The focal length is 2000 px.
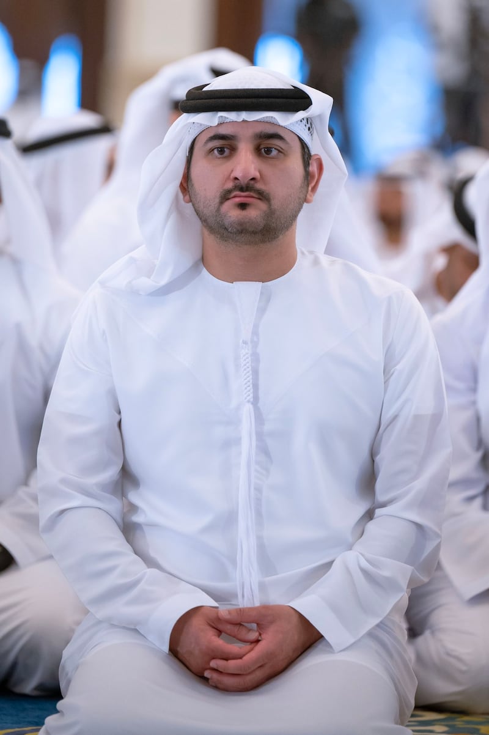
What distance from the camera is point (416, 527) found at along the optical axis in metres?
5.02

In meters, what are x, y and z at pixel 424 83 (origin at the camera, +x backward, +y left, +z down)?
(-25.64, -2.31, -3.64)

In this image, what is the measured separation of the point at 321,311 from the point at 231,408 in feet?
1.28

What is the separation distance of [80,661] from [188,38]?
18568mm

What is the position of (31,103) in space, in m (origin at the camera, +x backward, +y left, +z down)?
(-23.03, 2.45, -3.05)

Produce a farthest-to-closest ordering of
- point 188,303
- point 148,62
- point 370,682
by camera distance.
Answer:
point 148,62
point 188,303
point 370,682

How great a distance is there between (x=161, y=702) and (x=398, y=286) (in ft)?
4.96

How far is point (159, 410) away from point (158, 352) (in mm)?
160

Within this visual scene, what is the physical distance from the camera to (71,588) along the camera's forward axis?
19.5 feet

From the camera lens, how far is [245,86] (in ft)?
16.6

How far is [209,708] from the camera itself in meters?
4.39

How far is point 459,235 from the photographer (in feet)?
30.7

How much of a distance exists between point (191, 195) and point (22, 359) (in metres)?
1.63

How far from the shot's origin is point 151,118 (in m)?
9.73

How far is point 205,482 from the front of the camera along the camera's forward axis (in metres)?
5.09

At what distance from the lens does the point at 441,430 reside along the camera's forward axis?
5172 millimetres

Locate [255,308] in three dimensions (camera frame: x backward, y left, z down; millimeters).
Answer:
(-5250, -28, -155)

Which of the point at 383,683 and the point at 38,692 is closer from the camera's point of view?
the point at 383,683

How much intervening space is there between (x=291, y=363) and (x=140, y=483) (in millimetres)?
518

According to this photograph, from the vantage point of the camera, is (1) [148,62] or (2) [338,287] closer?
(2) [338,287]

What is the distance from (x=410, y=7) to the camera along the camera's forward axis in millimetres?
25094

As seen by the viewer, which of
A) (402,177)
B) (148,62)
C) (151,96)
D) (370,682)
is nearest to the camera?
(370,682)

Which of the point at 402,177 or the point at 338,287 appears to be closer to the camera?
the point at 338,287
